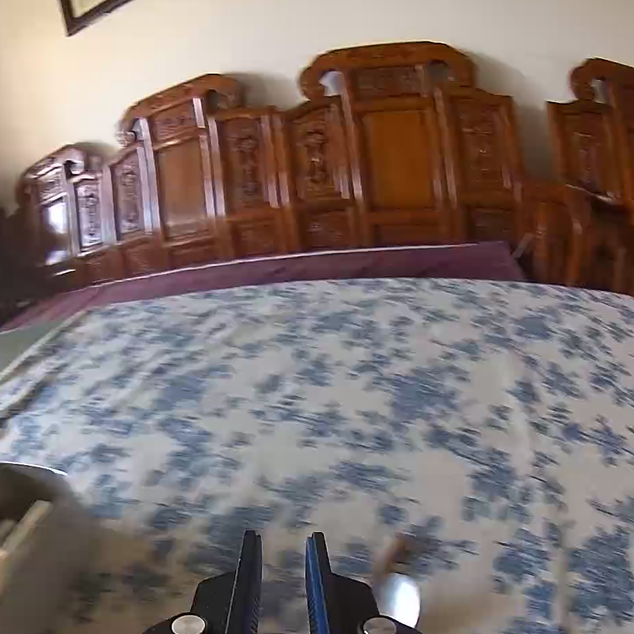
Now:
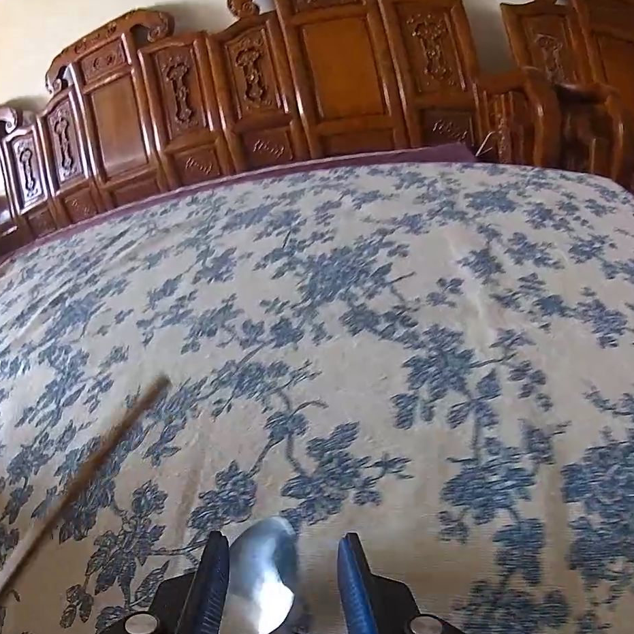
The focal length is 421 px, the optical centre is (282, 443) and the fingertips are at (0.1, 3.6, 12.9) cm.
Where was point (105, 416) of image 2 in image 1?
[241, 490]
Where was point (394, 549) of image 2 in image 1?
[464, 598]
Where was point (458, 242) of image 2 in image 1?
[507, 371]
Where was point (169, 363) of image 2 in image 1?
[292, 455]
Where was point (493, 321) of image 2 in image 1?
[531, 445]
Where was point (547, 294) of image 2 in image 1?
[570, 422]
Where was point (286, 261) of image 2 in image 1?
[373, 375]
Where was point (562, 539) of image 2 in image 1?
[565, 594]
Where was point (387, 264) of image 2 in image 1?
[453, 388]
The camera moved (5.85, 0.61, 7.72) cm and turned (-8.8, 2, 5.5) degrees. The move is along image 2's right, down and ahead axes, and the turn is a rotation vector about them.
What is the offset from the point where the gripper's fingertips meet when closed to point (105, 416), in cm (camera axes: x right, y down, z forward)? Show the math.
In image 1: (241, 490)
Lens distortion: too large to triangulate
Depth ≈ 21.6 cm
Right of the camera ≈ -9.7 cm
Down from the camera ≈ -1.5 cm
Offset = (right, down, depth) − fingertips = (-9.7, -1.5, 21.6) − (0.1, 3.6, 12.9) = (-9.8, -5.1, 8.7) cm
Between the fingers? no
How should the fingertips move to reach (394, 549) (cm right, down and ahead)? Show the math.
In image 1: (464, 598)
Lens distortion: too large to triangulate
Depth ≈ 13.2 cm
Right of the camera ≈ 3.7 cm
Down from the camera ≈ 3.5 cm
Offset = (right, down, depth) − fingertips = (3.7, 3.5, 13.2) − (0.1, 3.6, 12.9) = (3.6, -0.1, 0.3) cm
Between the fingers? maybe
